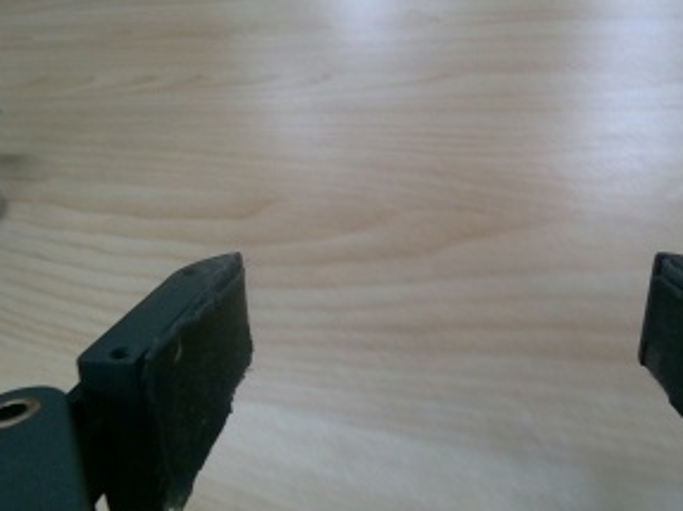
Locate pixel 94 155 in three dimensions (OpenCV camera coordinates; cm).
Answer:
(-12.5, -5.1, 28.1)

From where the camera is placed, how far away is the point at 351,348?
0.530 feet

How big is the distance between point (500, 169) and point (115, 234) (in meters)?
0.162

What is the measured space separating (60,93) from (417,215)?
268mm

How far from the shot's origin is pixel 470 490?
0.125m

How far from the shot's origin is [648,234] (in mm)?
161

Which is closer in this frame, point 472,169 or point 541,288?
point 541,288

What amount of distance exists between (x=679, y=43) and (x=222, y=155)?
22.3 cm

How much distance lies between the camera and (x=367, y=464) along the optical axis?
136 millimetres

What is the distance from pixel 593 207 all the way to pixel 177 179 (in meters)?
0.180

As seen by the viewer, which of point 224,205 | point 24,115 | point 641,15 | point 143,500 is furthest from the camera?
point 24,115

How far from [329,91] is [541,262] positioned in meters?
0.153

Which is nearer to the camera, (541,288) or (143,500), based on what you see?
(143,500)

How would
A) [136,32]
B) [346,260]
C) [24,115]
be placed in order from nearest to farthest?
[346,260] → [24,115] → [136,32]

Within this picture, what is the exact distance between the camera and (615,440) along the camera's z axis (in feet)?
0.402

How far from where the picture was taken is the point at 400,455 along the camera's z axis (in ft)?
0.445

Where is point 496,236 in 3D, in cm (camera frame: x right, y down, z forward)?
(5.4, -0.7, 17.7)

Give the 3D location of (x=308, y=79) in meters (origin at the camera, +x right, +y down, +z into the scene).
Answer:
(-0.017, -0.095, 0.283)

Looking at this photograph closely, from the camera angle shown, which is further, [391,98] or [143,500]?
[391,98]

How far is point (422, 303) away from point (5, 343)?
0.496ft

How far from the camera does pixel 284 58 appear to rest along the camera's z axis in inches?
12.11

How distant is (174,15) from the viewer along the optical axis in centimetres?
39.8

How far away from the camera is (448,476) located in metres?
0.129
